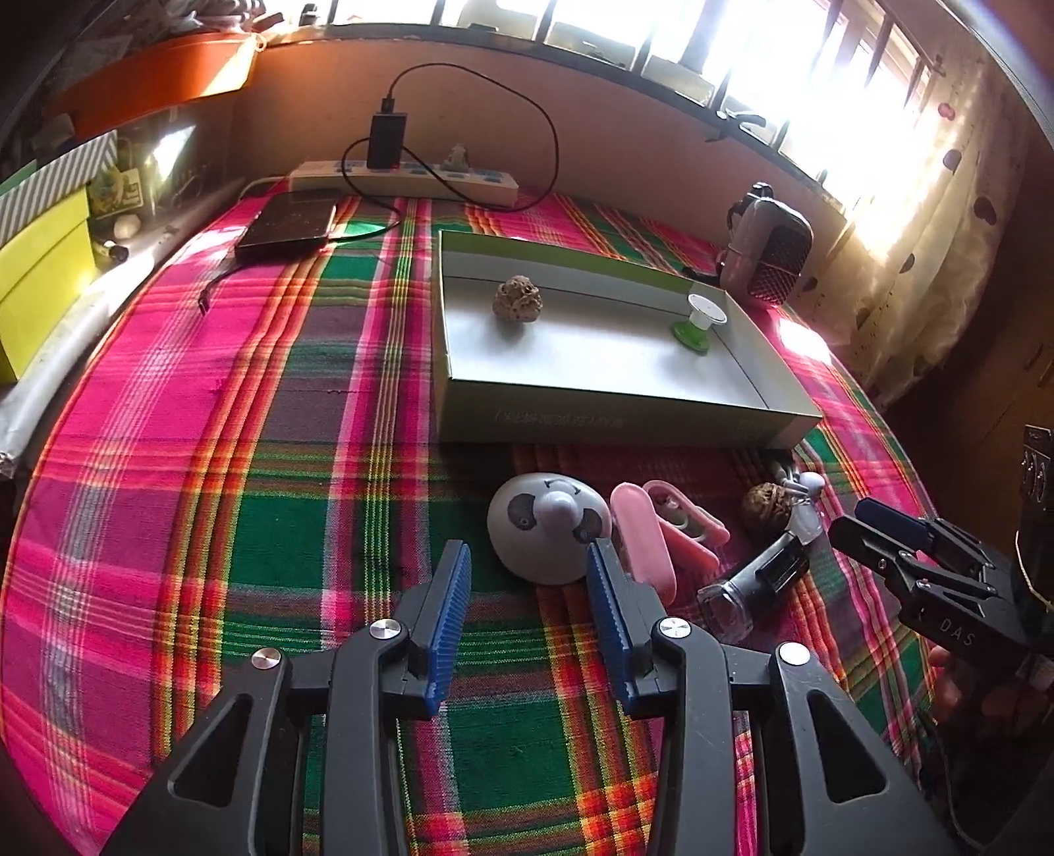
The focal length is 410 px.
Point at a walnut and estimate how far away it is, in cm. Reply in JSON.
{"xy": [518, 300], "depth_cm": 21.7}
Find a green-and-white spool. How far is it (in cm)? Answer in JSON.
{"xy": [699, 323], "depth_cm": 27.6}
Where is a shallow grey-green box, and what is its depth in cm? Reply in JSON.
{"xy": [593, 415], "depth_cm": 17.3}
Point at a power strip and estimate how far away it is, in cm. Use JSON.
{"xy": [409, 182], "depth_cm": 35.0}
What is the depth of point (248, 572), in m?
0.11
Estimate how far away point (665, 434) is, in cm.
19.6
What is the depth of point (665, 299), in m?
0.30
